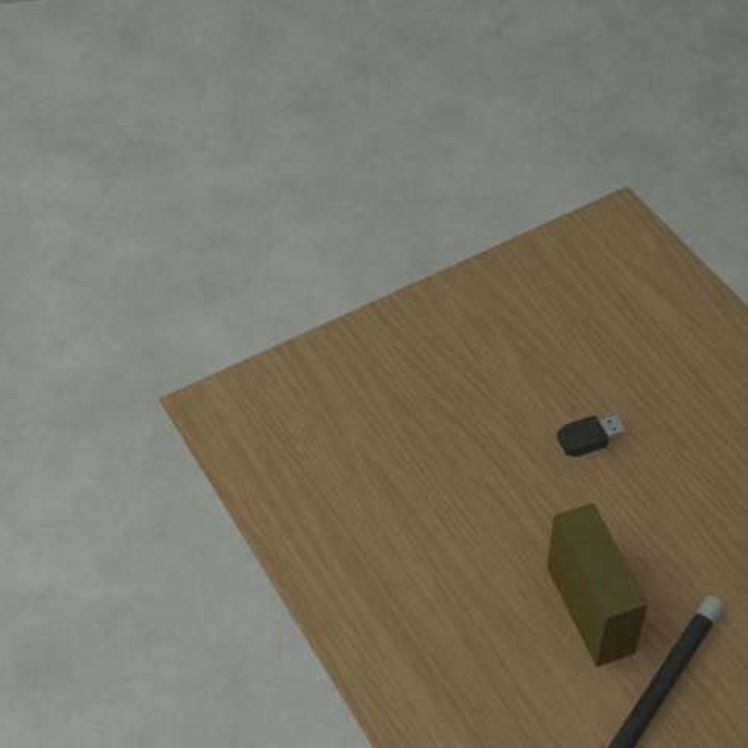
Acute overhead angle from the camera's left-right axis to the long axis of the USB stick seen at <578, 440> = 20°
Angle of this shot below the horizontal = 52°
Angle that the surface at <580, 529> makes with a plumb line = 90°
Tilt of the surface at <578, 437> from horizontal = 2°
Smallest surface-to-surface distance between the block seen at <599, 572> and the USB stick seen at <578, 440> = 64 mm
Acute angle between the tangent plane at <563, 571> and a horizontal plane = 90°
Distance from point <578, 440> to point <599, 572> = 118 mm
